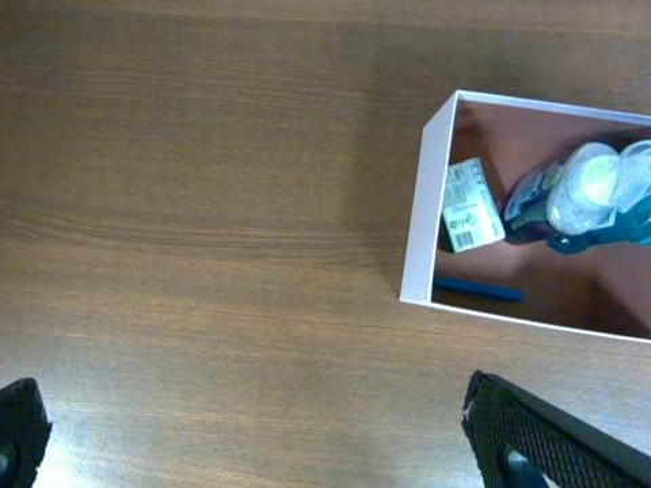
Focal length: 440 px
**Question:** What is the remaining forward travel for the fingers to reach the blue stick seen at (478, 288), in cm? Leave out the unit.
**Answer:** 31.1

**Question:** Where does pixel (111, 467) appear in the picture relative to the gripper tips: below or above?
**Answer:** below

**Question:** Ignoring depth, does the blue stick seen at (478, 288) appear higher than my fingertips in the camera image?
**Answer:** yes

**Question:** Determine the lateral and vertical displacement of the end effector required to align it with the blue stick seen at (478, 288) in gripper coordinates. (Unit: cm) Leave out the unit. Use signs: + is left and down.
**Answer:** (-21.9, 16.3)

